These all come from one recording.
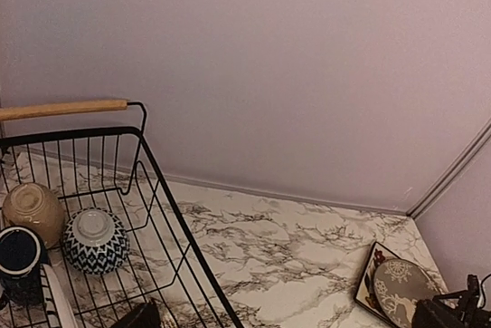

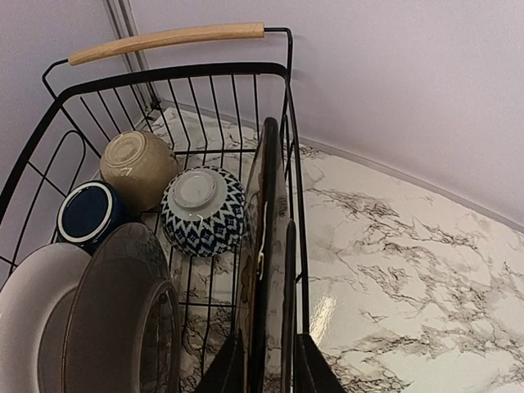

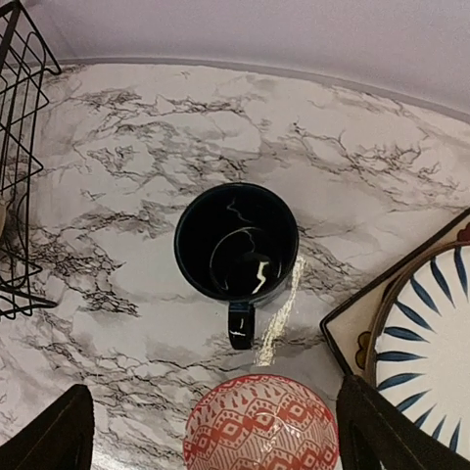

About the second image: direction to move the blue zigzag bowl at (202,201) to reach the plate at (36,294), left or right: left
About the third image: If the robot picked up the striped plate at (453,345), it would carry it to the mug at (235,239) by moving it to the left in the frame.
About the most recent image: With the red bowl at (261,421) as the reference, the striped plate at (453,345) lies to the right in the picture.
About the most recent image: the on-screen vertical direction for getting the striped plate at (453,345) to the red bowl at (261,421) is down
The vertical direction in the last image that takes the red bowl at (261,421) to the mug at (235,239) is up.
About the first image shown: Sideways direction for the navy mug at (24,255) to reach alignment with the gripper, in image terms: right.
